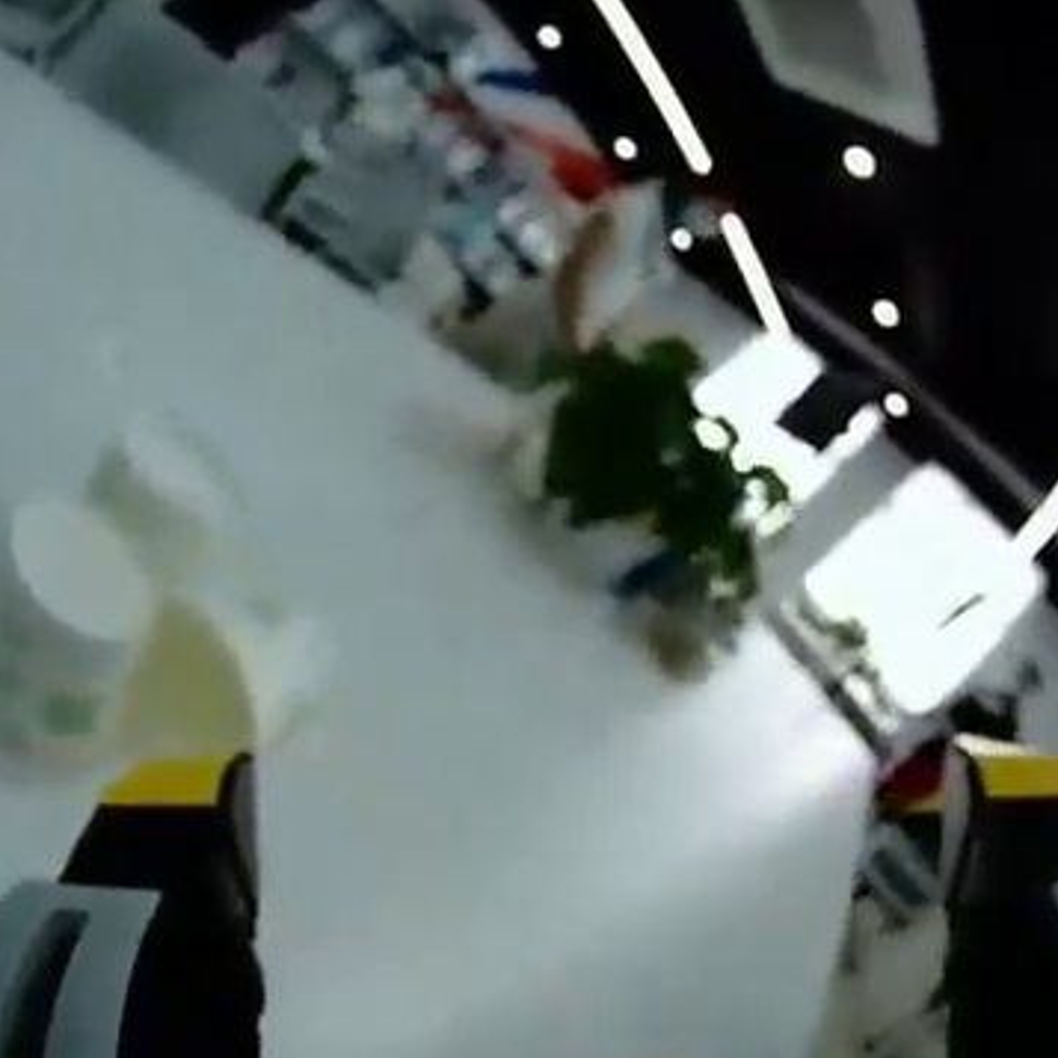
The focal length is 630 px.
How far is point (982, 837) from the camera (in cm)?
7.1
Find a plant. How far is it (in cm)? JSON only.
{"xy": [632, 454], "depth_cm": 72.9}
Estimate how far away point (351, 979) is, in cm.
17.1
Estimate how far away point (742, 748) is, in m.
0.771
